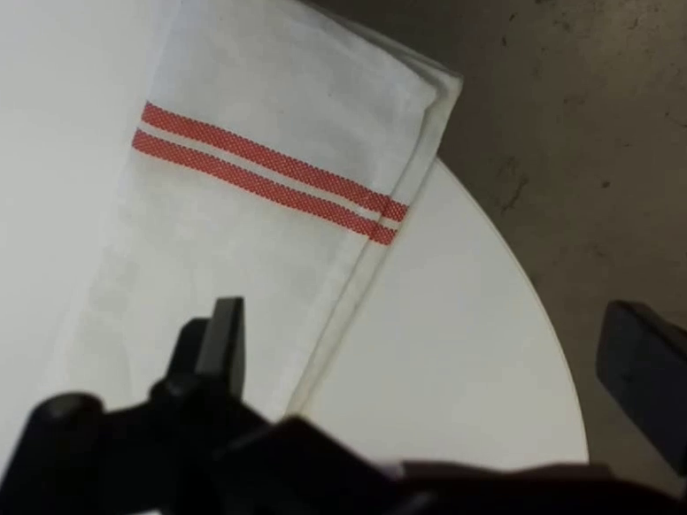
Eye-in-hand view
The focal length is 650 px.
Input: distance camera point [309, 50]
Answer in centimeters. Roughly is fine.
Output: Its depth is about 30 centimetres.
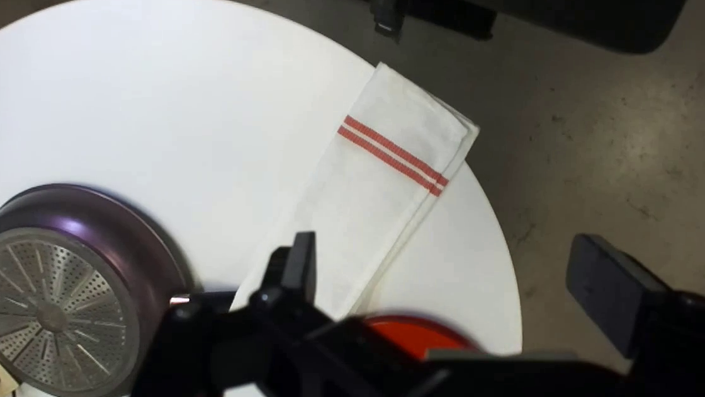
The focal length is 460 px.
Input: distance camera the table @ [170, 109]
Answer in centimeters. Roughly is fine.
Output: Its depth is about 55 centimetres.
